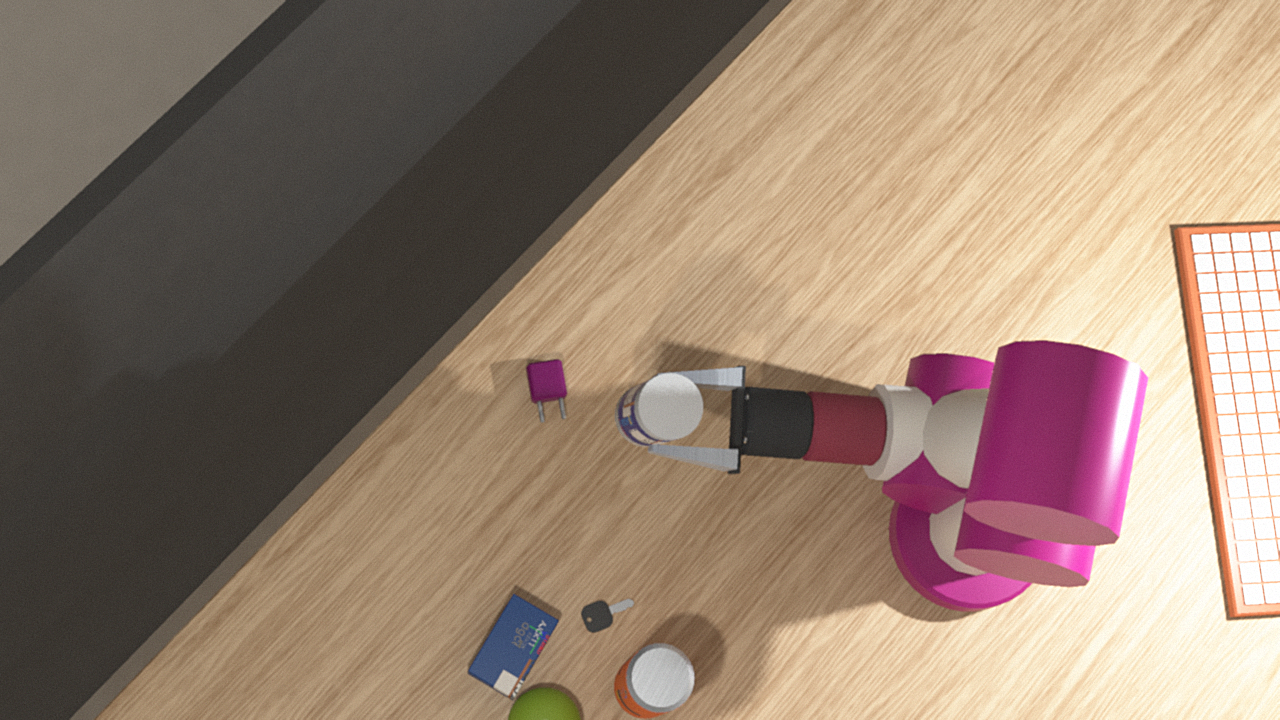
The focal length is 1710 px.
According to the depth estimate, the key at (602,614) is 1.5 meters from the camera.
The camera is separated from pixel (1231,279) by 1.6 meters.
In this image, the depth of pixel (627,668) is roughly 1.3 meters.
